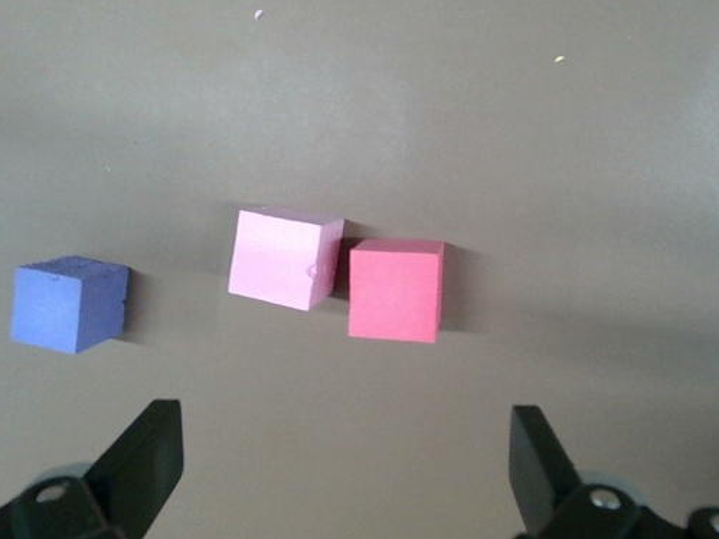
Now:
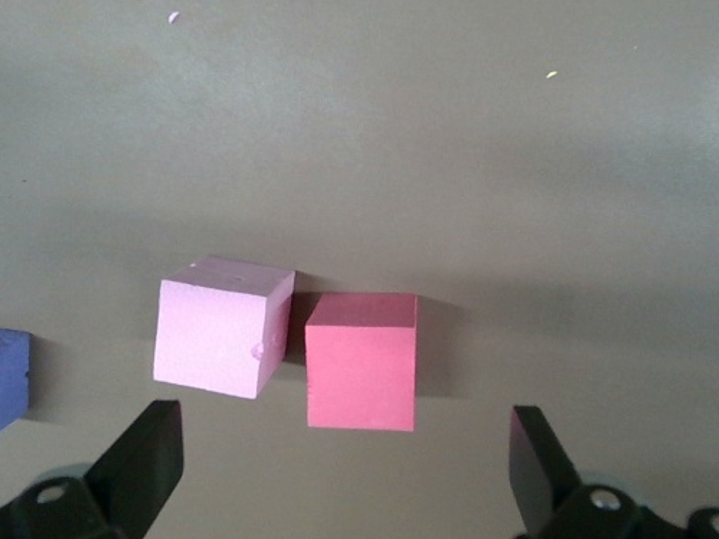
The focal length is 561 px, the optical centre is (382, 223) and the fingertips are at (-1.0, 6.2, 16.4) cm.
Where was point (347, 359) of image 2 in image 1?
[382, 280]
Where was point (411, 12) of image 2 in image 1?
[445, 10]
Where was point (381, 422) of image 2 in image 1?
[408, 334]
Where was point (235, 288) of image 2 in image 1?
[296, 219]
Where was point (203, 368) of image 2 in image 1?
[268, 283]
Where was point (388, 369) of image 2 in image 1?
[416, 289]
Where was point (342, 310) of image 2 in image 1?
[380, 245]
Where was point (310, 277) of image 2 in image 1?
[356, 225]
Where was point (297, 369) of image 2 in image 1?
[343, 300]
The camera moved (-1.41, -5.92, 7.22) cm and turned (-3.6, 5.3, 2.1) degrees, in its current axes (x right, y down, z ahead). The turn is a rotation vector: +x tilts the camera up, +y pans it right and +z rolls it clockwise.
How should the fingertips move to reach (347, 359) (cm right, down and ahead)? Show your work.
In image 1: (382, 280)
Lens distortion: small
Corrected for the turn = (382, 280) rotated by (3.6, -5.3, -2.1) degrees = (332, 246)
Disparity in y = 246 − 359 = -113 px
Pixels from centre = 246 − 223 = 23 px
Depth = (focal length × move down − pixels from centre × move ahead) / disparity = (561 × (-5.92) − 23 × 7.22) / (-113) = (-3321.12 − 166.06) / (-113) = -3487.18 / (-113) = 30.9 cm
Right of the camera = (x − centre x) × depth / focal length = (347 − 382) × 30.9 / 561 = -1.9 cm
Down from the camera = (y − centre y) × depth / focal length = (359 − 223) × 30.9 / 561 = 7.5 cm
Offset = (right, down, depth) − fingertips = (-1.9, 7.5, 30.9) − (-1.0, 6.2, 16.4) = (-0.9, 1.3, 14.5) cm
Would closing now pinch that exact spot? no
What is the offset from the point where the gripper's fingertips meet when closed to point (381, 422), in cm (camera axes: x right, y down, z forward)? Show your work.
In image 1: (408, 334)
Lens distortion: small
Corrected for the turn = (408, 334) rotated by (3.6, -5.3, -2.1) degrees = (359, 298)
Disparity in y = 298 − 422 = -124 px
Pixels from centre = 298 − 223 = 75 px
Depth = (focal length × move down − pixels from centre × move ahead) / disparity = (561 × (-5.92) − 75 × 7.22) / (-124) = (-3321.12 − 541.5) / (-124) = -3862.62 / (-124) = 31.2 cm
Right of the camera = (x − centre x) × depth / focal length = (381 − 382) × 31.2 / 561 = -0.1 cm
Down from the camera = (y − centre y) × depth / focal length = (422 − 223) × 31.2 / 561 = 11.1 cm
Offset = (right, down, depth) − fingertips = (-0.1, 11.1, 31.2) − (-1.0, 6.2, 16.4) = (0.9, 4.9, 14.8) cm
Would closing now pinch that exact spot? no
